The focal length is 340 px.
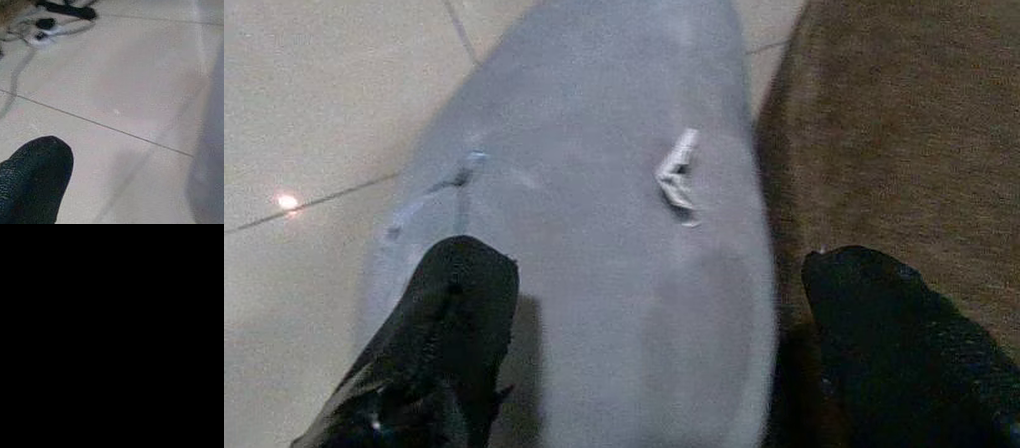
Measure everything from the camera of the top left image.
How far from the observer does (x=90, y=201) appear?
0.763 m

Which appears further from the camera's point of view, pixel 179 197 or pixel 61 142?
pixel 179 197

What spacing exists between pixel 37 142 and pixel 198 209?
1.751 ft

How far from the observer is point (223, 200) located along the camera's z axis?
18.71 inches

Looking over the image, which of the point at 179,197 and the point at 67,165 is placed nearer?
the point at 67,165

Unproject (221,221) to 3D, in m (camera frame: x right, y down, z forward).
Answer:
(0.170, 0.170, 0.500)

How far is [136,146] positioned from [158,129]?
74 millimetres

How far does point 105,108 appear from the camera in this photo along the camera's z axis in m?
0.981

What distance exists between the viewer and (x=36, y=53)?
1.383m

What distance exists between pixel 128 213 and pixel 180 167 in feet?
0.513

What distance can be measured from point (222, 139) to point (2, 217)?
1.381 ft

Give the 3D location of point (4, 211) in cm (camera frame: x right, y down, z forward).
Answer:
(-2.0, 1.9, 6.6)

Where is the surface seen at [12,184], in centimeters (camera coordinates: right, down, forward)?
(-2.0, 1.5, 7.1)

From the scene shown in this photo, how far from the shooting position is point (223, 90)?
452mm

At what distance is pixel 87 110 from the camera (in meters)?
0.998

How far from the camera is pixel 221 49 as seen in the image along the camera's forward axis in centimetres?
47.7

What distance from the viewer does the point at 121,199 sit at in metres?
0.739

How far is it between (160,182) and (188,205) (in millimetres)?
90

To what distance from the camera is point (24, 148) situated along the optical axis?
9.2cm

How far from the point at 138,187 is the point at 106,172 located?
98 mm
